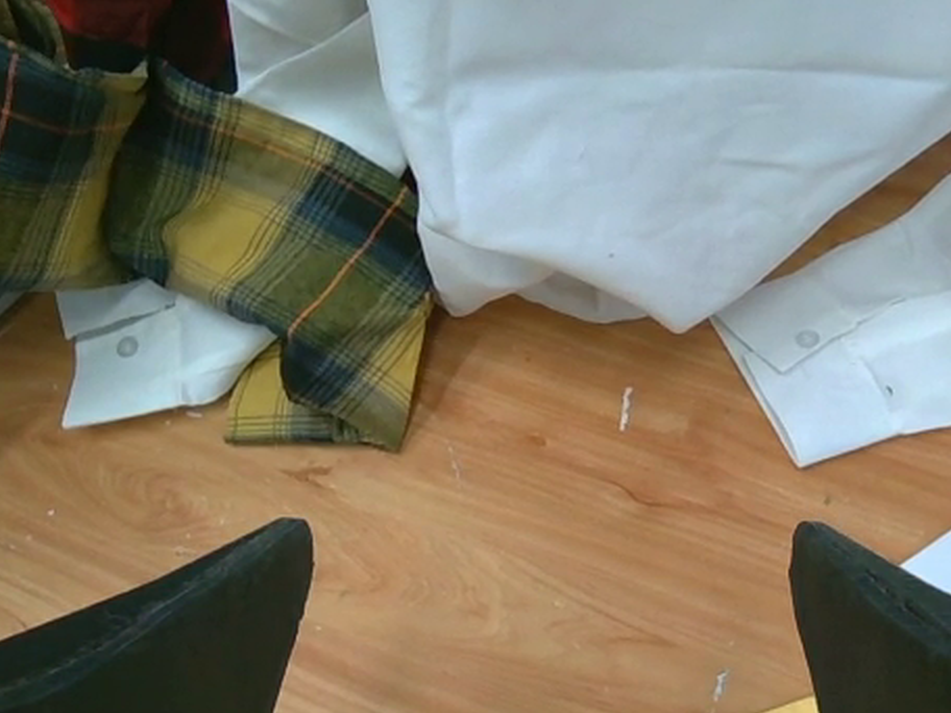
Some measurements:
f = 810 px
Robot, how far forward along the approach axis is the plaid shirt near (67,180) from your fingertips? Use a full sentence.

Ignoring sideways offset, the plaid shirt near (67,180) is ahead of the fingertips along the gripper's pointing direction by 233 mm.

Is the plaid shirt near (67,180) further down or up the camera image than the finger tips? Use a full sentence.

The plaid shirt near (67,180) is further up in the camera image.

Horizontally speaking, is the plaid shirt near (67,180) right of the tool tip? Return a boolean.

false

